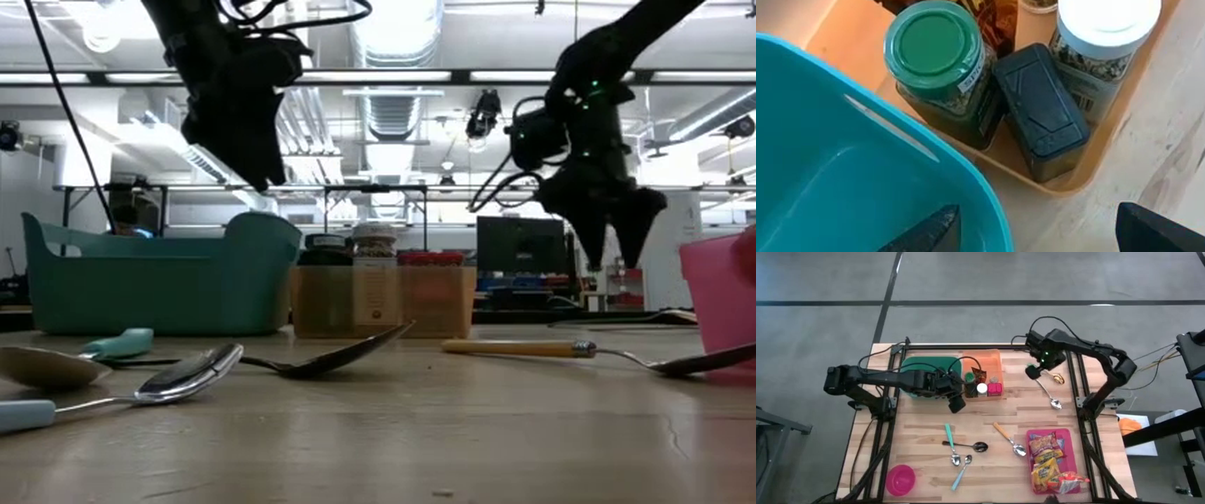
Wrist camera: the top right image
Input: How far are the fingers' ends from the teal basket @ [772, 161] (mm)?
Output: Around 208 mm, I'd say.
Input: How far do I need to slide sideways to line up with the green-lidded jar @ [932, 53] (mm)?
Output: I'd say 43 mm left.
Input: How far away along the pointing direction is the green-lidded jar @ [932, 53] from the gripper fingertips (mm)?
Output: That'd be 73 mm.
